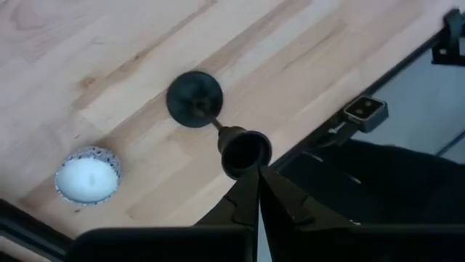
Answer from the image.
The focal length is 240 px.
The breadth of the tea light is about 6.5 centimeters.
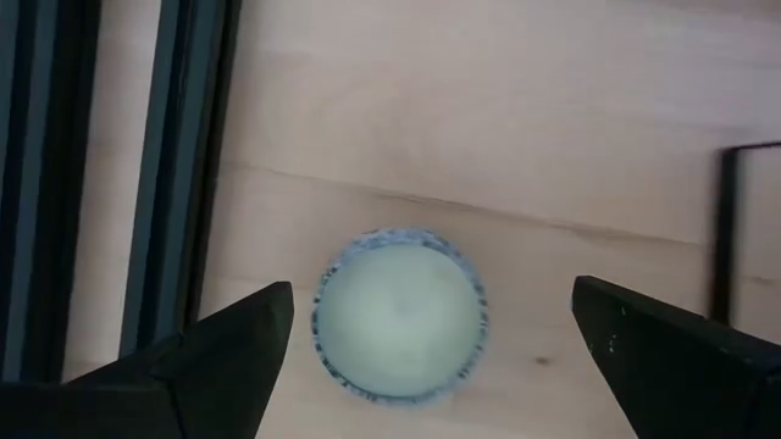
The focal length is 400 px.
The breadth of the small round white candle is about 6.0 centimeters.
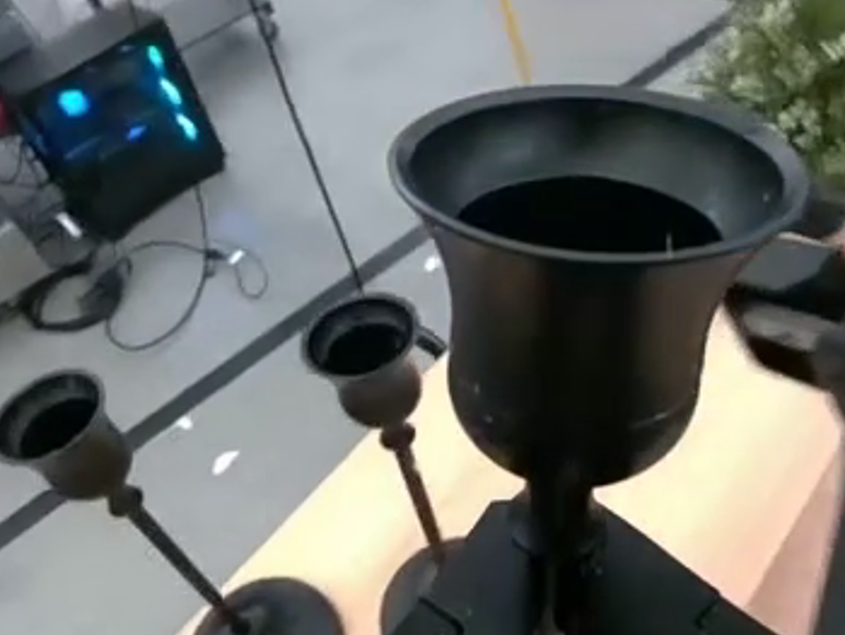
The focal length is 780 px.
The breadth of the flared cup is about 3.3 centimeters.
